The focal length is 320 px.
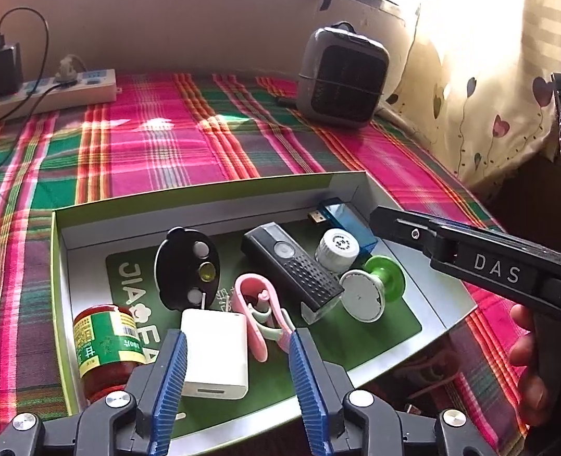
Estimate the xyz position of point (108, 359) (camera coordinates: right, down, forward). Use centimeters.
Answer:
(-6.7, 5.2, 10.6)

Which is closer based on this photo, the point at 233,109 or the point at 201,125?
the point at 201,125

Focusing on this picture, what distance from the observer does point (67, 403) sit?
3.29 inches

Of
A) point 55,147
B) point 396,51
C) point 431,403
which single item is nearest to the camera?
point 431,403

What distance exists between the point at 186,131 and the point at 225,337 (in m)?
0.243

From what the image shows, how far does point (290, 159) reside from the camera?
323 millimetres

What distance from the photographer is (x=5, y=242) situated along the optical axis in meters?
0.158

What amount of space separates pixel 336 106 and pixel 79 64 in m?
0.368

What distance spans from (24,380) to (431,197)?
0.413 meters

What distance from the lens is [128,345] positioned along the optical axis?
115 mm

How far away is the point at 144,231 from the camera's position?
0.191 m

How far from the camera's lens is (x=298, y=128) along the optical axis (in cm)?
38.8

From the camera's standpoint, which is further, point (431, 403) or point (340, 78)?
point (340, 78)

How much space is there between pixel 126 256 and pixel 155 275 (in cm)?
4.5

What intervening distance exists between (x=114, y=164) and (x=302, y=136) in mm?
216

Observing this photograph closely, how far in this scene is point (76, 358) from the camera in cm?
12.1

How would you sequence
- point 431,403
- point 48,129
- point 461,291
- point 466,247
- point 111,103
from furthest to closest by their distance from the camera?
point 111,103 > point 48,129 > point 461,291 > point 431,403 > point 466,247

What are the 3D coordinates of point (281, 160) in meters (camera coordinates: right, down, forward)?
(0.001, -0.067, 0.315)

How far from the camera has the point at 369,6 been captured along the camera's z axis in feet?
1.656

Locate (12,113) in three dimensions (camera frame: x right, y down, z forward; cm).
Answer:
(-31.2, -14.9, 26.7)

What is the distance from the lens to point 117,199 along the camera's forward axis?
0.169m

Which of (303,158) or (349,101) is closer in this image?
(303,158)

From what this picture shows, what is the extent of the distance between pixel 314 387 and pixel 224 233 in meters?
0.149
